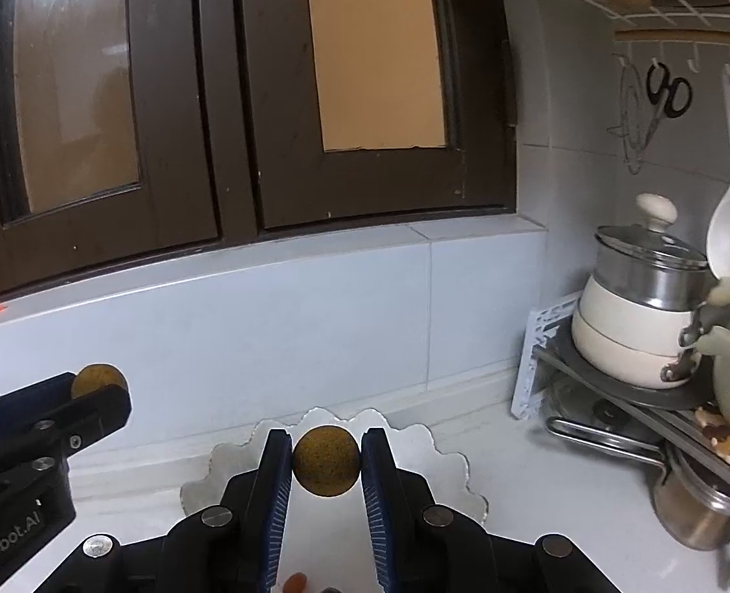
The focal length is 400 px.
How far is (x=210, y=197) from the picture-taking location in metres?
0.397

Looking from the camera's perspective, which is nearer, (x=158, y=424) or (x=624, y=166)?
(x=158, y=424)

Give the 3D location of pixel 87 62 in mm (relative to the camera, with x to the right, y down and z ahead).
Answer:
(-292, -270, 303)

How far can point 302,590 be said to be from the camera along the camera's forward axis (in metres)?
0.277

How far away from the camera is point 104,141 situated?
34.5cm

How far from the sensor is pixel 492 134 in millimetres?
491

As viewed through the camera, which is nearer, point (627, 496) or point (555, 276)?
point (627, 496)

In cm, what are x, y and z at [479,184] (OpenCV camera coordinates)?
(15.6, -15.1, 51.0)

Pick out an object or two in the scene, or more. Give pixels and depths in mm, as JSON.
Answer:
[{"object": "metal rack", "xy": [663, 413], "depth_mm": 306}, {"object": "bowl", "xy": [450, 471], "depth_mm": 361}, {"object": "small red fruit", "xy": [294, 584], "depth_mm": 279}]

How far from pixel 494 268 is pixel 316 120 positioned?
0.894ft

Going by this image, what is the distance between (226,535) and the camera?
0.064m

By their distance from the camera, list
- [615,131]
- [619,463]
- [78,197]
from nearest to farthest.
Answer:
1. [78,197]
2. [619,463]
3. [615,131]

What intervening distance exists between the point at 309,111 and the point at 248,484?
40.3 cm

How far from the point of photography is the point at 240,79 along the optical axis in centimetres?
36.6

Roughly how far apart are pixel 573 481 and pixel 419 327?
271mm

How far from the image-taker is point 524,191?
1.703 feet

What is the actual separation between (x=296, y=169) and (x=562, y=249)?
1.214 ft

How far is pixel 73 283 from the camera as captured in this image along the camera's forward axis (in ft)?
1.161
